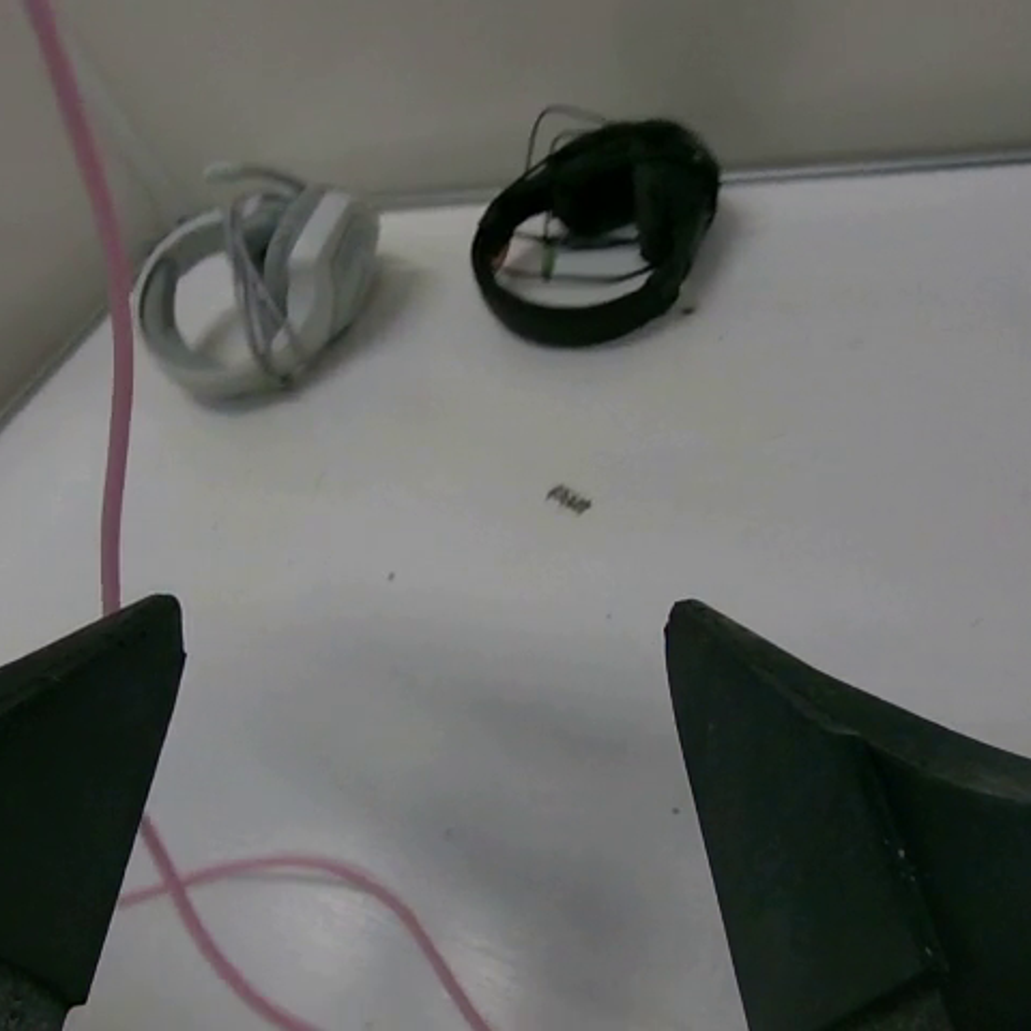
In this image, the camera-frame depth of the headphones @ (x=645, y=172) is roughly 55 centimeters.
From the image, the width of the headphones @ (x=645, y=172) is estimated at 17 centimeters.
